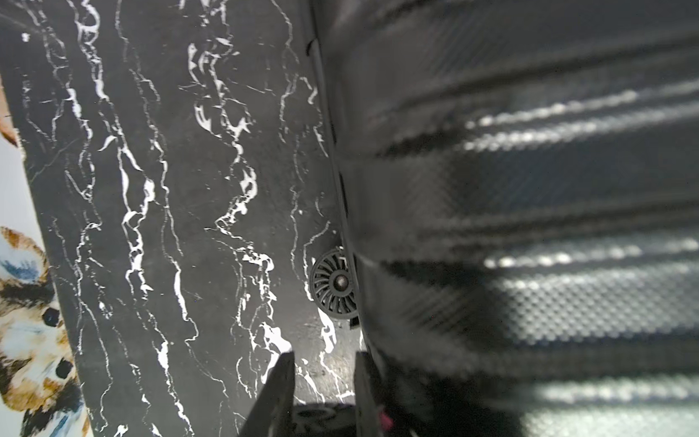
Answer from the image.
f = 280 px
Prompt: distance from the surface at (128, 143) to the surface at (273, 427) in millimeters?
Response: Measured in 3D, the distance from the surface at (128, 143) to the surface at (273, 427) is 302 mm.

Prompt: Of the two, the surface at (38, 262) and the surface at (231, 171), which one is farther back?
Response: Looking at the surface at (38, 262) and the surface at (231, 171), the one further back is the surface at (38, 262).

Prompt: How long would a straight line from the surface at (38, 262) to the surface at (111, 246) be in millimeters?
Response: Taking depth into account, the surface at (38, 262) and the surface at (111, 246) are 144 mm apart.

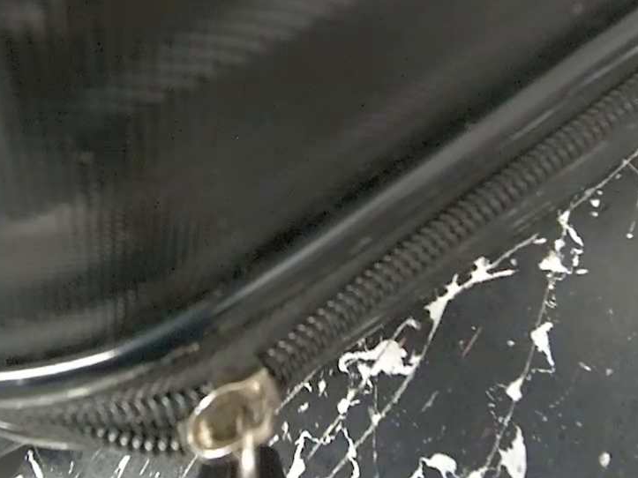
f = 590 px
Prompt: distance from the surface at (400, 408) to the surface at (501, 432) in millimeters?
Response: Measured in 3D, the distance from the surface at (400, 408) to the surface at (501, 432) is 29 mm.

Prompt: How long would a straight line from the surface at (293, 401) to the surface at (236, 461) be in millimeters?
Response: Taking depth into account, the surface at (293, 401) and the surface at (236, 461) are 99 mm apart.

